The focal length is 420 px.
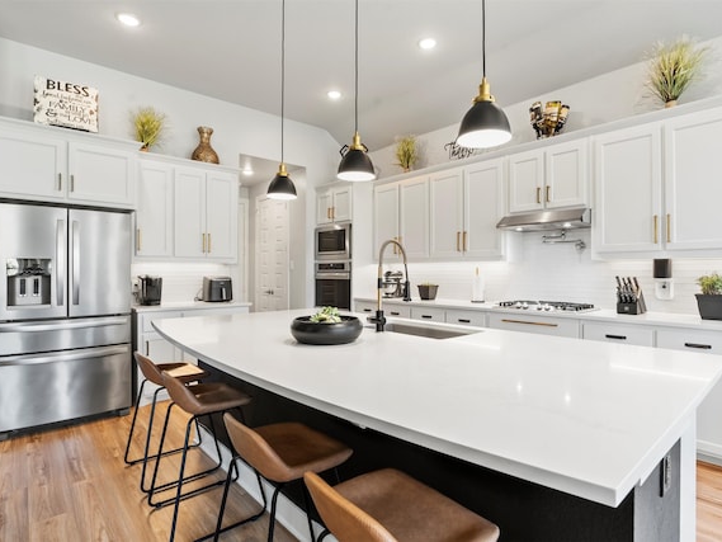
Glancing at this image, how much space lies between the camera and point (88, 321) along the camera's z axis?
3445mm

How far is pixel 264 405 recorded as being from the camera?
2.24 m

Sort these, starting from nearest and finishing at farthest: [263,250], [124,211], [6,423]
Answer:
[6,423], [124,211], [263,250]

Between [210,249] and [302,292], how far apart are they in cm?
149

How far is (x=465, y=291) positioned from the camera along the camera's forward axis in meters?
4.62

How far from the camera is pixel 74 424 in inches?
135

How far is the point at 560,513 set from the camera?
1090 millimetres

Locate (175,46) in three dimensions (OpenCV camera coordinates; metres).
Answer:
(-1.63, -1.98, 3.71)

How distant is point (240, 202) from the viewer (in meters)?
6.93

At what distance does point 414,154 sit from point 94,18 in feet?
10.5

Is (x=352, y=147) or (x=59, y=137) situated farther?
(x=59, y=137)

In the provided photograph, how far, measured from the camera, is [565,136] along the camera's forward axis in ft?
11.2

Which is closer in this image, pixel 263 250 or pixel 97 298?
pixel 97 298

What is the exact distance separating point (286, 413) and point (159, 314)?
7.90ft

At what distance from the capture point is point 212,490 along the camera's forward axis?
2.34m

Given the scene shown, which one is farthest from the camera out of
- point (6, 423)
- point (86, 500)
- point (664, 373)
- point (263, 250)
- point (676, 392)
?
point (263, 250)

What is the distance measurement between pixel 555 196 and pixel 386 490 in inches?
120

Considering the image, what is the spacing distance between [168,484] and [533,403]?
224 centimetres

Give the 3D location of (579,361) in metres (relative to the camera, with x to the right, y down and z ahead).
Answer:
(0.83, 0.34, 1.56)

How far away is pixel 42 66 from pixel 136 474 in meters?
3.60

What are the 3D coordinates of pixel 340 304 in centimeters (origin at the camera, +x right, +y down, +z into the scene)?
(-25, 41, 518)

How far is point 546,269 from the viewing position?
392cm

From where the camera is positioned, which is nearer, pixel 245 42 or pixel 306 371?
pixel 306 371
